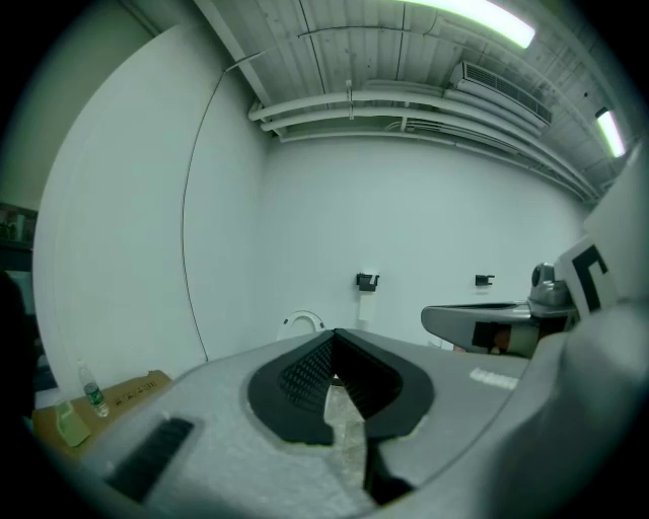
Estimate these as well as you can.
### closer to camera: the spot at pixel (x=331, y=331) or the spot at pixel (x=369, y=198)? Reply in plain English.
The spot at pixel (x=331, y=331) and the spot at pixel (x=369, y=198) differ in depth, and the closer of them is the spot at pixel (x=331, y=331).

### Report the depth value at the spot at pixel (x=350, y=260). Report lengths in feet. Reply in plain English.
Measured from the camera, the spot at pixel (x=350, y=260) is 4.1 feet away.

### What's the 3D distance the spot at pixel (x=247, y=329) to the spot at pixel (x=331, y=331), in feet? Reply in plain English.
Going straight from the spot at pixel (x=247, y=329) to the spot at pixel (x=331, y=331) covers 5.2 feet.

